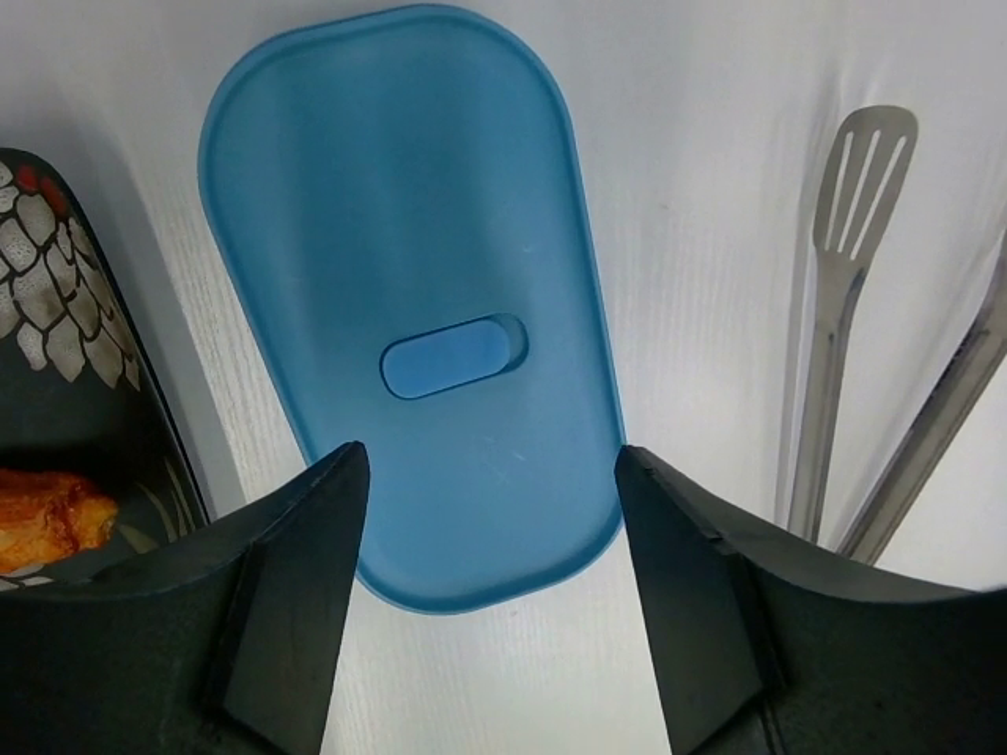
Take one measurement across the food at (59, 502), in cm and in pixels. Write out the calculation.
Physical size ≈ 3.0 cm
Edges: (59, 472), (59, 559)
Apparent size = 559 - 472 = 87 px
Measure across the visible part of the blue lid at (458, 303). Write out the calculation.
Physical size ≈ 10.1 cm
Edges: (261, 345), (595, 275)
Apparent size = √((595 - 261)² + (345 - 275)²) = 341 px
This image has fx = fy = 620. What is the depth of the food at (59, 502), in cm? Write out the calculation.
Depth = focal length · physical size / apparent size = 620 · 3.0 / 87 = 21.4 cm
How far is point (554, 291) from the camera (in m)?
0.188
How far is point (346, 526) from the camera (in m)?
0.127
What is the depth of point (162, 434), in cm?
20.7
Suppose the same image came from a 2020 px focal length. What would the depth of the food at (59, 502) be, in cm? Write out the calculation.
Depth = focal length · physical size / apparent size = 2020 · 3.0 / 87 = 69.7 cm
